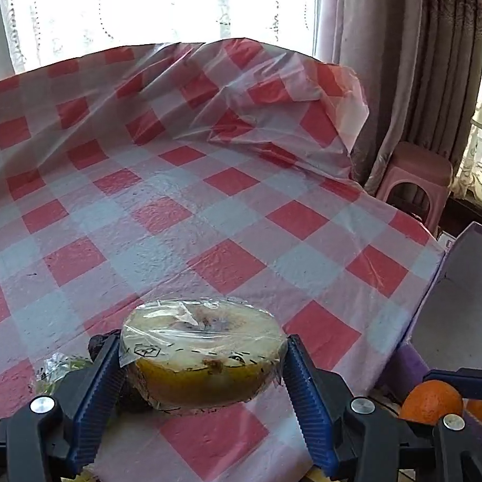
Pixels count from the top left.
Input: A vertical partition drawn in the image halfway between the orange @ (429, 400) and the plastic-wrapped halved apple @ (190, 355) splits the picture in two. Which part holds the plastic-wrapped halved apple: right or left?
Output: left
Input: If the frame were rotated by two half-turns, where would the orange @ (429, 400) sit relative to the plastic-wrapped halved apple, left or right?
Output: right
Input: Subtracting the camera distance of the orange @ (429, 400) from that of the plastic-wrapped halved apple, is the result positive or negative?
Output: negative
